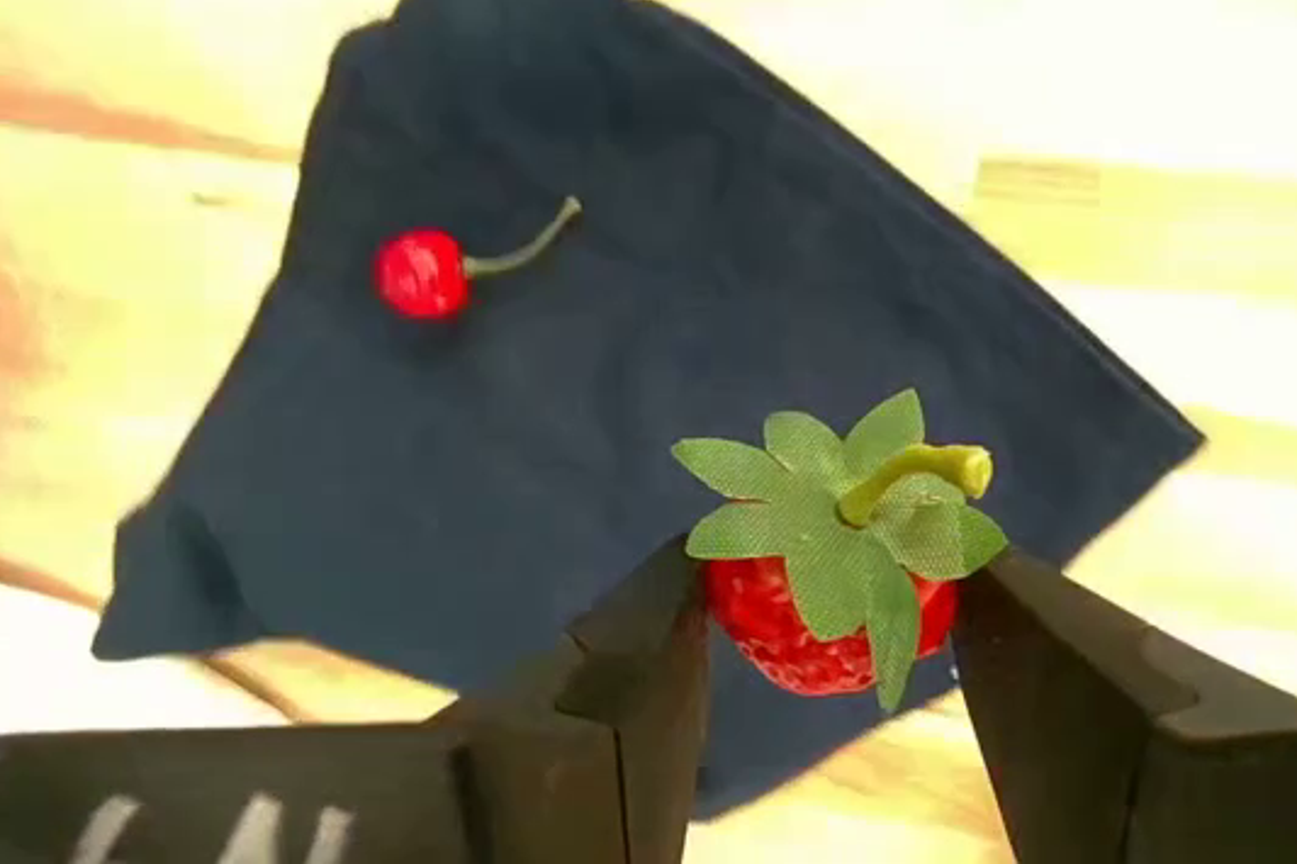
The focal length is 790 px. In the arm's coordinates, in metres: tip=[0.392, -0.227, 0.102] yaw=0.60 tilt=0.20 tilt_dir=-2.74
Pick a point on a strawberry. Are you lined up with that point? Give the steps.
Strawberry: pixel (843, 539)
Going straight down, the gripper lands at: (841, 559)
Error right in the image ≈ 0.001 m
Error up in the image ≈ 0.010 m
Image right, in the arm's axes = (cos(yaw), sin(yaw)) = (cos(0.60), sin(0.60)) = (0.825, 0.565)
Image up, in the arm's axes = (-sin(yaw), cos(yaw)) = (-0.565, 0.825)
Move = error right × image right + error up × image up = 0.001 × (0.825, 0.565) + 0.010 × (-0.565, 0.825) = (-0.005, 0.009) m
Goal = tip + move = (0.392, -0.227) + (-0.005, 0.009) = (0.387, -0.218) m
Distance to move = √((-0.005)² + 0.009²) = 0.010 m
Lined up (within 0.02 m)? 0.010 < 0.02, so yes
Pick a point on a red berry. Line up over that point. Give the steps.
Red berry: pixel (422, 281)
Going straight down, the gripper lands at: (841, 559)
Error right in the image ≈ -0.113 m
Error up in the image ≈ 0.024 m
Image right, in the arm's axes = (cos(yaw), sin(yaw)) = (cos(0.60), sin(0.60)) = (0.825, 0.565)
Image up, in the arm's axes = (-sin(yaw), cos(yaw)) = (-0.565, 0.825)
Move = error right × image right + error up × image up = -0.113 × (0.825, 0.565) + 0.024 × (-0.565, 0.825) = (-0.107, -0.044) m
Goal = tip + move = (0.392, -0.227) + (-0.107, -0.044) = (0.285, -0.271) m
Distance to move = √((-0.107)² + (-0.044)²) = 0.116 m
Lined up to begin with (within 0.02 m)? 0.116 ≥ 0.02, so no
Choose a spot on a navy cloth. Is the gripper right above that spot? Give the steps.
Navy cloth: pixel (427, 483)
Going straight down, the gripper lands at: (841, 559)
Error right in the image ≈ -0.121 m
Error up in the image ≈ -0.031 m, after correcting for the viewing angle (in raw pixels, the point is above the landing spot)
Image right, in the arm's axes = (cos(yaw), sin(yaw)) = (cos(0.60), sin(0.60)) = (0.825, 0.565)
Image up, in the arm's axes = (-sin(yaw), cos(yaw)) = (-0.565, 0.825)
Move = error right × image right + error up × image up = -0.121 × (0.825, 0.565) + (-0.031) × (-0.565, 0.825) = (-0.082, -0.094) m
Goal = tip + move = (0.392, -0.227) + (-0.082, -0.094) = (0.310, -0.321) m
Distance to move = √((-0.082)² + (-0.094)²) = 0.125 m
Lined up (within 0.02 m)? 0.125 ≥ 0.02, so no
